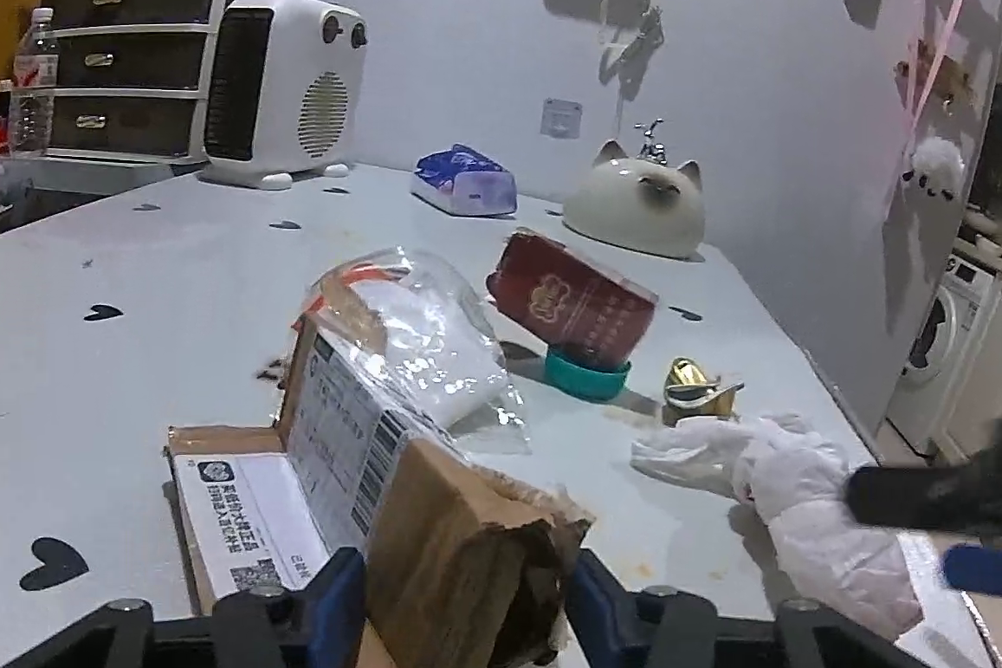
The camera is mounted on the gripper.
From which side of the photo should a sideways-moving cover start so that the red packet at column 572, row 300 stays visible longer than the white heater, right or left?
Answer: left
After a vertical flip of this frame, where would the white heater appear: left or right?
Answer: left
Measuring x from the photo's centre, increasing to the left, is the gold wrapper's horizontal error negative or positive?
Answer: negative
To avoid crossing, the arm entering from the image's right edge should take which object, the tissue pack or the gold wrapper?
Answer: the gold wrapper
